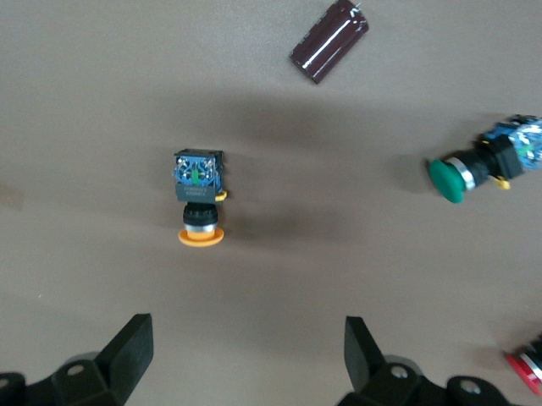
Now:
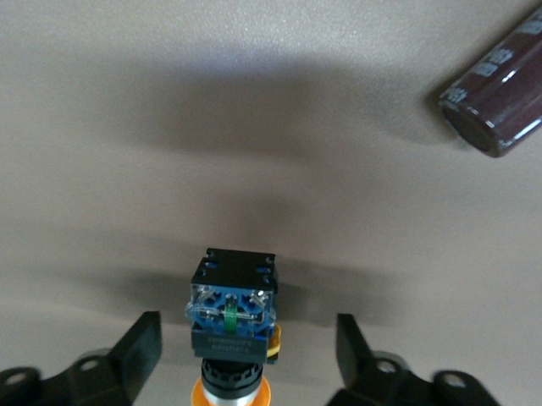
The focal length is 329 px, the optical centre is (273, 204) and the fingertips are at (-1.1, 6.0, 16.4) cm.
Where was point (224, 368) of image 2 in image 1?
[194, 208]
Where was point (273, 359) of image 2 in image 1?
[219, 203]
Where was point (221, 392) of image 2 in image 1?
[192, 221]
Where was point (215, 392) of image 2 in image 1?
[189, 222]
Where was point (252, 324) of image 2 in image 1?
[206, 178]
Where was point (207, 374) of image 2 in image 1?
[185, 214]
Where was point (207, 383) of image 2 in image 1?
[185, 219]
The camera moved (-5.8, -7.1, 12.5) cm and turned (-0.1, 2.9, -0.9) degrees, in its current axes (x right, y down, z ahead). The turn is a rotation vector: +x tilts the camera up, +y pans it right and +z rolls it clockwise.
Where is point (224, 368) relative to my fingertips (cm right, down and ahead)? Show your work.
Same point in image 1: (194, 208)
Lens distortion: small
With the camera's turn undone = (194, 208) rotated by (0.1, -2.9, 0.9) degrees = (176, 206)
Shift in y = 206 - 368 = -162 px
Pixels from centre = 206 - 204 = 2 px
Depth = (focal length * move down - pixels from centre * move ahead) / shift = (329 * (-7.1) - 2 * 12.5) / (-162) = (-2335.9 - 25) / (-162) = -2360.9 / (-162) = 14.6 cm
Right of the camera = (x - centre x) * depth / focal length = (224 - 273) * 14.6 / 329 = -2.2 cm
Down from the camera = (y - centre y) * depth / focal length = (368 - 204) * 14.6 / 329 = 7.3 cm
Offset = (right, down, depth) - fingertips = (-2.2, 7.3, 14.6) - (-1.1, 6.0, 16.4) = (-1.1, 1.3, -1.8) cm
Is that point where the fingertips would close? maybe
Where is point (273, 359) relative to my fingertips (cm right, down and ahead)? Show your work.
Same point in image 1: (219, 203)
Lens distortion: small
With the camera's turn undone = (219, 203) rotated by (0.1, -2.9, 0.9) degrees = (202, 201)
Shift in y = 201 - 359 = -158 px
Pixels from centre = 201 - 204 = -3 px
Depth = (focal length * move down - pixels from centre * move ahead) / shift = (329 * (-7.1) - (-3) * 12.5) / (-158) = (-2335.9 - (-37.5)) / (-158) = -2298.4 / (-158) = 14.5 cm
Right of the camera = (x - centre x) * depth / focal length = (273 - 273) * 14.5 / 329 = 0.0 cm
Down from the camera = (y - centre y) * depth / focal length = (359 - 204) * 14.5 / 329 = 6.8 cm
Offset = (right, down, depth) - fingertips = (0.0, 6.8, 14.5) - (-1.1, 6.0, 16.4) = (1.1, 0.8, -1.9) cm
Is that point where the fingertips would close? yes
